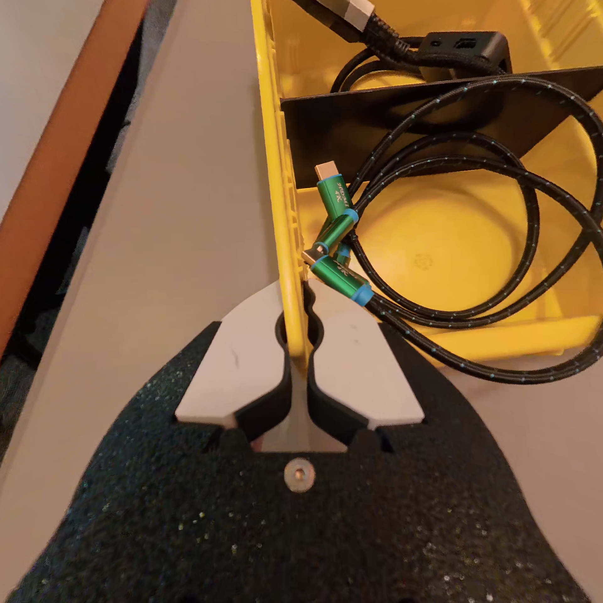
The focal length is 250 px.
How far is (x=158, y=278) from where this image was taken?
7.96 inches

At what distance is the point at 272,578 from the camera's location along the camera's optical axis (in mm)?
38

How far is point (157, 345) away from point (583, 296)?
0.296 metres

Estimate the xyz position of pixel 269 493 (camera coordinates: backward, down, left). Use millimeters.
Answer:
(-47, 35, 6)

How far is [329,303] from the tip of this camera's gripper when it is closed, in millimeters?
42

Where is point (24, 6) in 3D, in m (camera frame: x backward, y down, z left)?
(-0.211, -0.246, 0.231)

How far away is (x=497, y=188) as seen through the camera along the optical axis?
0.671ft

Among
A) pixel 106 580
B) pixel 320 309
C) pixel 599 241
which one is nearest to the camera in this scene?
pixel 106 580

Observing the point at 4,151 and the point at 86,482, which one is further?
the point at 4,151

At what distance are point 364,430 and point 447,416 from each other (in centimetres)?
2.2

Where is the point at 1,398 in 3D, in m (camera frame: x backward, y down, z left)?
(-0.189, 0.072, 0.224)

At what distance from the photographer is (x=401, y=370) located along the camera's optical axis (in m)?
0.076

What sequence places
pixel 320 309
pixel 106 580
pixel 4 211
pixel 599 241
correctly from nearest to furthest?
pixel 106 580 → pixel 320 309 → pixel 599 241 → pixel 4 211

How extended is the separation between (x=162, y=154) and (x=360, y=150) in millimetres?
176

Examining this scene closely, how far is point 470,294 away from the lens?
0.188 m

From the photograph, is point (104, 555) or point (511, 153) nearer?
point (104, 555)

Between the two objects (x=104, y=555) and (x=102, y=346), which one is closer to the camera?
(x=104, y=555)

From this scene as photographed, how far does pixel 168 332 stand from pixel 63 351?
79mm

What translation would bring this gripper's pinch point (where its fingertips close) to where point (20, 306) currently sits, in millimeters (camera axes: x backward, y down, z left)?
(-38, 14, 200)

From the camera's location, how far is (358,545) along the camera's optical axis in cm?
4.1

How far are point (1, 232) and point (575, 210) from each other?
14.09 inches

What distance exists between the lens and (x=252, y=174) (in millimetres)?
223

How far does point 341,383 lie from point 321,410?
0.034 feet

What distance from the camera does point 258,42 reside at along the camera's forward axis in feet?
0.416

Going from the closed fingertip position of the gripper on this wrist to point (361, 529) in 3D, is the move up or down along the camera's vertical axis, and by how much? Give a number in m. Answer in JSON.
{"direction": "down", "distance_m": 0.049}

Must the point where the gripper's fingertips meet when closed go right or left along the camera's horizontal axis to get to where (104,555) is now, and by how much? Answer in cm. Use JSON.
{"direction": "left", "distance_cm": 3.0}

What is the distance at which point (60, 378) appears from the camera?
185 mm
